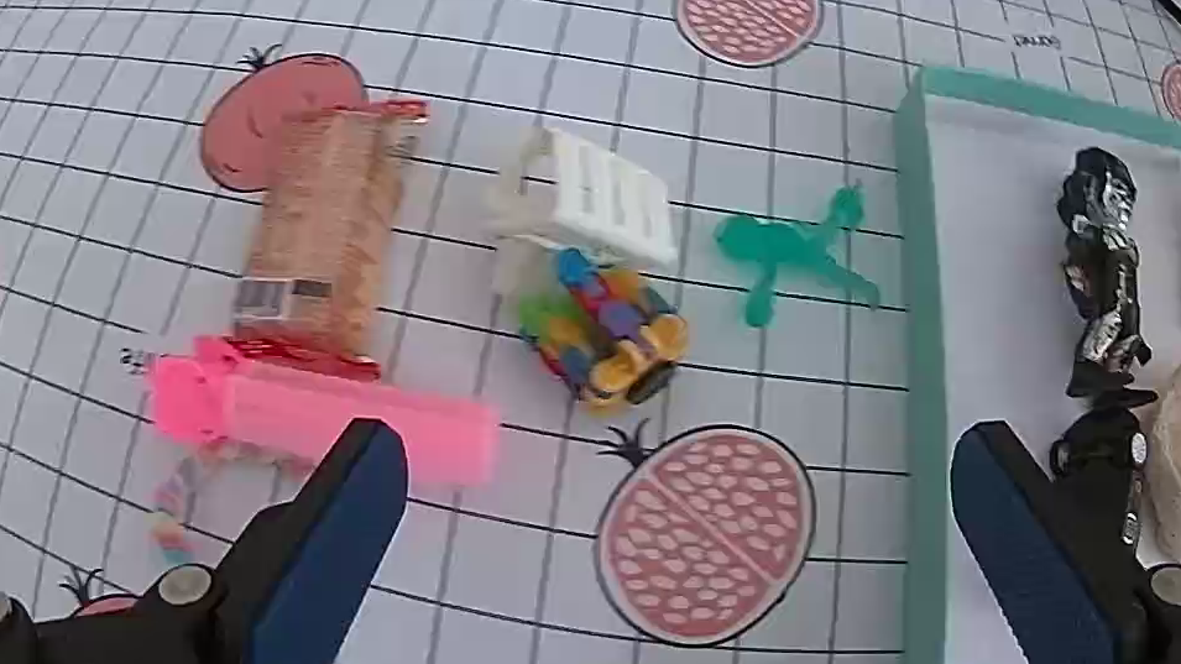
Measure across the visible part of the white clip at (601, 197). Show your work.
True span ≈ 5.5 cm
Opposite edges: (487, 217), (665, 187)
Span in pixels = √((665 − 487)² + (217 − 187)²) = 181 px
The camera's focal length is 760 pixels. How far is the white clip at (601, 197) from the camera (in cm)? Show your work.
Depth = focal length × true span ÷ span in pixels = 760 × 5.5 ÷ 181 = 23.1 cm
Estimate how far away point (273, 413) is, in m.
0.188
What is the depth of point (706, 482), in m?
0.221
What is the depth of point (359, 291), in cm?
21.9
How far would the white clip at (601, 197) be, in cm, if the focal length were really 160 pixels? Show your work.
Depth = focal length × true span ÷ span in pixels = 160 × 5.5 ÷ 181 = 4.9 cm
